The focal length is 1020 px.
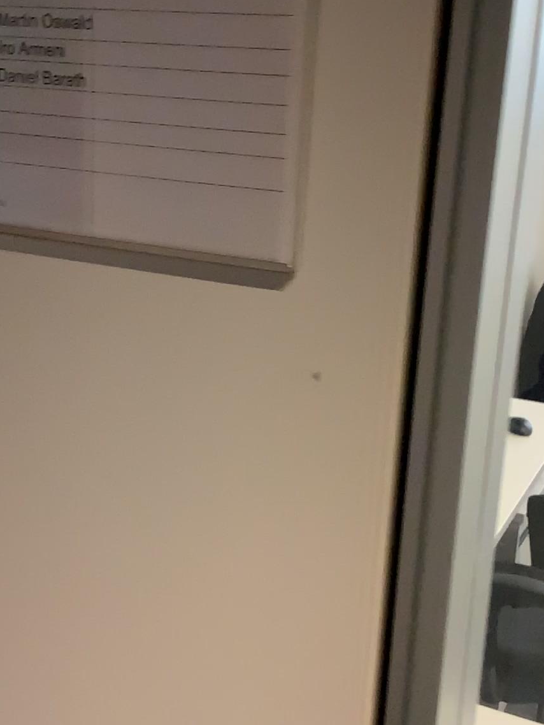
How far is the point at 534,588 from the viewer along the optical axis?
2.07 meters

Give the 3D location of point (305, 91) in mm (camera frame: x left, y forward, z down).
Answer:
(-14, 433, -116)

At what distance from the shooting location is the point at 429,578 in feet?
1.51

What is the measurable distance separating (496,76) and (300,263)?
11cm

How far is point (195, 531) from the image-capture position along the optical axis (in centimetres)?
50

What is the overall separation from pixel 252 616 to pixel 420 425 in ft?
0.42

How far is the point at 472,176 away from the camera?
41 cm

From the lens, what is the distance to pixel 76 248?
20.0 inches

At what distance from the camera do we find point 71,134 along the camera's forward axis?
0.50 meters

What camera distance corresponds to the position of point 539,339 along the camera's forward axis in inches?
76.1

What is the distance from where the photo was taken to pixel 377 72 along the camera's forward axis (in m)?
0.43

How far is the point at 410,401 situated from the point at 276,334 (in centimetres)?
7

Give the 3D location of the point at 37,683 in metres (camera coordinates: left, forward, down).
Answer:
(0.13, 0.57, 0.18)

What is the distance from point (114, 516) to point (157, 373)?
0.08 m

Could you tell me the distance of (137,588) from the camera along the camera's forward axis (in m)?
0.52

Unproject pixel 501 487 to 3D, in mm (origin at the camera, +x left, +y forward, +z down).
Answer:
(-235, 1040, 128)
